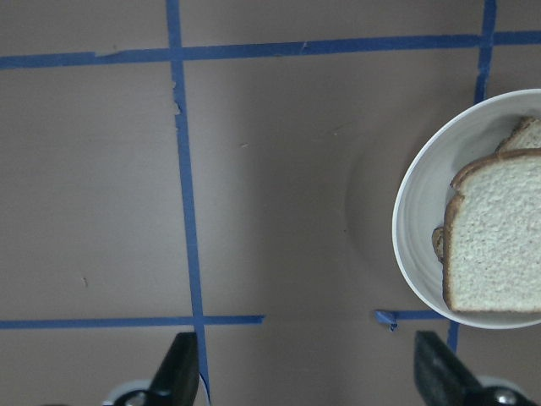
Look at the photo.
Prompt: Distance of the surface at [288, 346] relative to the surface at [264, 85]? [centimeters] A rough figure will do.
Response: My estimate is 24 cm.

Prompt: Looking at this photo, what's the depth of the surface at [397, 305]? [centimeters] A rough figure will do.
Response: 36 cm, roughly.

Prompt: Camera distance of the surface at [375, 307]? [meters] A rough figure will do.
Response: It's roughly 0.36 m from the lens.

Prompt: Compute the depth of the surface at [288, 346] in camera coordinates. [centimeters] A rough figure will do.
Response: It's roughly 38 cm from the lens.

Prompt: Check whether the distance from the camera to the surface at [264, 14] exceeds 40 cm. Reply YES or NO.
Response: NO

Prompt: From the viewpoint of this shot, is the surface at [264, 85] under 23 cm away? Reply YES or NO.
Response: NO

